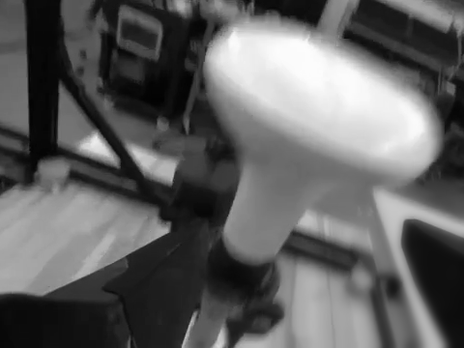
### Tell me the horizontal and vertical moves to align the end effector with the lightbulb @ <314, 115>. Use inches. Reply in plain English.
For a straight-on approach to the lightbulb @ <314, 115>, shift the end effector 0.0 inches right and 1.5 inches up.

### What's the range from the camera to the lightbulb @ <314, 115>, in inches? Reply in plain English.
The lightbulb @ <314, 115> appears at a camera distance of 3.7 inches.

